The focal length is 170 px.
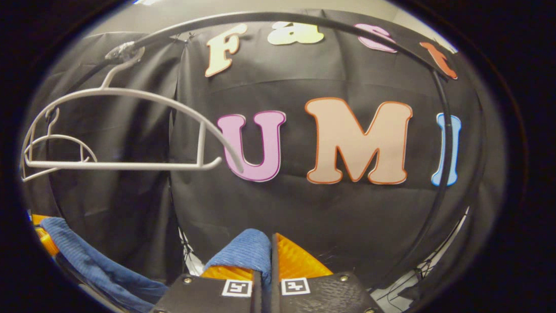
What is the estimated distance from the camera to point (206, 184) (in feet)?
2.098

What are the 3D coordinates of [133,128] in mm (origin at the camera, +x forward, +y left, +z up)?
(497, 641, 163)

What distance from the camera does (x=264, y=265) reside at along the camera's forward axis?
0.252ft

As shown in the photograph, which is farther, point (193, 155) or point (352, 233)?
point (193, 155)

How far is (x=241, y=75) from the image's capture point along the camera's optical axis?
1.911ft

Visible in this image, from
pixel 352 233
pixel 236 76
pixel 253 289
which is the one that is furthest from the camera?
pixel 236 76

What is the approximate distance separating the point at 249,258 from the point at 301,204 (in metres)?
0.471

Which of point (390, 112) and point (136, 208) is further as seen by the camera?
point (136, 208)

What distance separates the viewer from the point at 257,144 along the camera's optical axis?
0.576 m

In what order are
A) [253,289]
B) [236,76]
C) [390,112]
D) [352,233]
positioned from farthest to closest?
[236,76] → [352,233] → [390,112] → [253,289]

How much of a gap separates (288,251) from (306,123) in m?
0.458

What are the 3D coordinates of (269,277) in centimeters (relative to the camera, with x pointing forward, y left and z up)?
(6.9, 0.3, -8.0)

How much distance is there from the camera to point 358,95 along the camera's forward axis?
432 millimetres

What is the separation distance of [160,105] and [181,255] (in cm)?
95.7

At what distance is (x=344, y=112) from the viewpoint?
1.452 feet

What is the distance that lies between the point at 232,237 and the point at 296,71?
0.798 metres

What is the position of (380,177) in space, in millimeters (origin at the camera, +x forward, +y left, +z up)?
(435, -330, -66)

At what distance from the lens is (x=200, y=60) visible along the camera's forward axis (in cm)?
67.9

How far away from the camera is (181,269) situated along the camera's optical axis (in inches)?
23.65

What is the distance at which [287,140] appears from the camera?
532mm

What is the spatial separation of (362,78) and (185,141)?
2.585 ft

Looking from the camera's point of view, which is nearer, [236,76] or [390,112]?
[390,112]

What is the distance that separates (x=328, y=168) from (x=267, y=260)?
0.439 metres
